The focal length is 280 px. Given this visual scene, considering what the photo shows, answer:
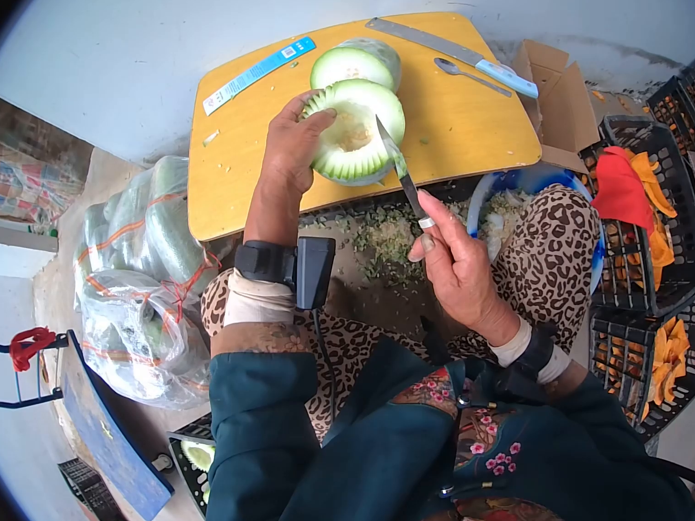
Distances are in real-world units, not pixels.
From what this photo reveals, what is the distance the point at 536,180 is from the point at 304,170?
591 mm

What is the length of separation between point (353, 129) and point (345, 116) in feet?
0.10

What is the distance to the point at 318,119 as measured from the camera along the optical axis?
0.27 m

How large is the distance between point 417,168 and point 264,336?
29.6 centimetres

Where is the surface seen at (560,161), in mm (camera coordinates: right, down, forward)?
(423, -204, 419)

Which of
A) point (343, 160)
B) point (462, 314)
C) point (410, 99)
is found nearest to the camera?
point (462, 314)

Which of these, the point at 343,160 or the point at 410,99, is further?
the point at 410,99

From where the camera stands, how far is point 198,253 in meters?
0.55

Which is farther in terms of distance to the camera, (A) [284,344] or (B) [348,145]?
(B) [348,145]

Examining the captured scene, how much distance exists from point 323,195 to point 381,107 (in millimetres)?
155

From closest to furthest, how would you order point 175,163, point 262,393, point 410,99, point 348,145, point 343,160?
point 262,393 < point 343,160 < point 348,145 < point 410,99 < point 175,163

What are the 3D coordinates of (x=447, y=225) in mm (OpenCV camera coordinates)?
(90, -32, 242)

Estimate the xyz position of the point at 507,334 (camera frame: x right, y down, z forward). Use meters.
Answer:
(0.160, 0.075, 0.244)

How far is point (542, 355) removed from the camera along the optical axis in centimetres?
23.4

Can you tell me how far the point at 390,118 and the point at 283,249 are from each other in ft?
0.58

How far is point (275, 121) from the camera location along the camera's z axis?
0.28 metres

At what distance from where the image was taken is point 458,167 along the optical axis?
36.5 cm

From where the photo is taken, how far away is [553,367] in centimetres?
23.1

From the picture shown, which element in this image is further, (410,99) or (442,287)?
(410,99)

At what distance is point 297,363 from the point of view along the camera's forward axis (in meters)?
0.25

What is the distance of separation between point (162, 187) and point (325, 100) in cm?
49.8

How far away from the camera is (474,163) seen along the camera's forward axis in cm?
36.3

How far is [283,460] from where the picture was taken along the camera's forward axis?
17.5cm
